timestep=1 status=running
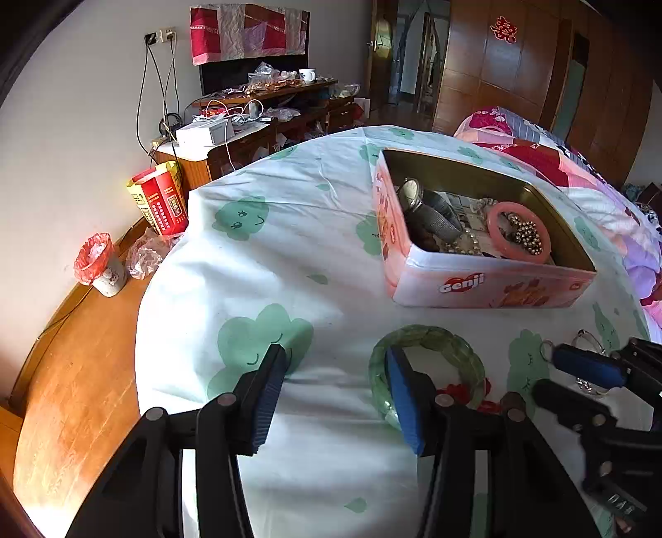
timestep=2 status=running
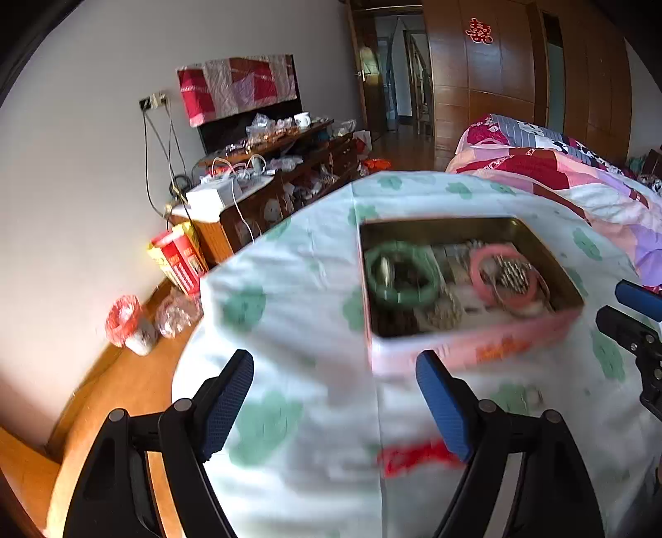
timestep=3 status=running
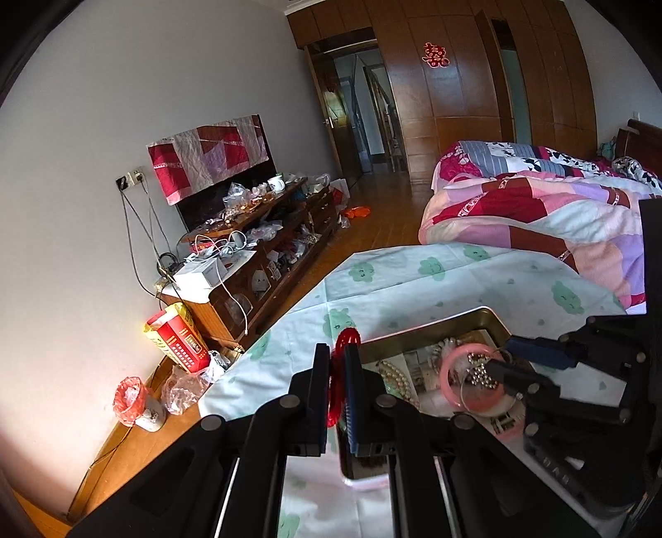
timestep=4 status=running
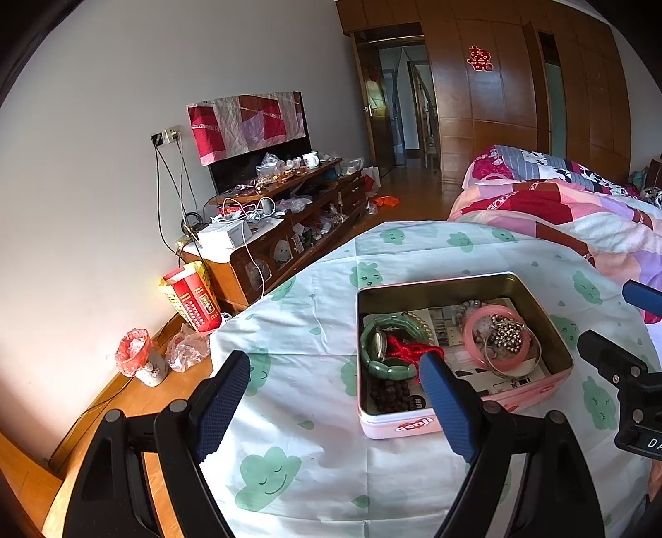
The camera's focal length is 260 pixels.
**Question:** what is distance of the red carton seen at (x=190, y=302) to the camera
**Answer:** 111.0 cm

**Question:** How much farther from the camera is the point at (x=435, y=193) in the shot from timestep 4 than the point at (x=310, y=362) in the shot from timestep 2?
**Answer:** 232.2 cm

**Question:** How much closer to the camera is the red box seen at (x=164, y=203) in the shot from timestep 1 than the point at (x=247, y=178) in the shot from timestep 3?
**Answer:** 60.5 cm

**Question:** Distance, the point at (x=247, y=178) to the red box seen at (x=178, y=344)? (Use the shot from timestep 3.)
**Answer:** 111.9 cm

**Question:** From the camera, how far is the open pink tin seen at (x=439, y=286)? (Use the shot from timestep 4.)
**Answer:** 27.1 cm

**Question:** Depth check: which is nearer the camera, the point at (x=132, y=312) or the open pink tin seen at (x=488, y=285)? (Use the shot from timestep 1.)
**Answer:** the open pink tin seen at (x=488, y=285)

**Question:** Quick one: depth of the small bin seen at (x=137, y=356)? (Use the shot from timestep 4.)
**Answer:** 84.7 cm

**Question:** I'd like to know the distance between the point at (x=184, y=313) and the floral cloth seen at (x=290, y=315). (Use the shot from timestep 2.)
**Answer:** 101.1 cm

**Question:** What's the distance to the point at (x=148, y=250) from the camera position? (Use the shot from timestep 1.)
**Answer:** 85.7 cm

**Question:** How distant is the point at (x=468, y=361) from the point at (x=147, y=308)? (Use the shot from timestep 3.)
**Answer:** 142.7 cm

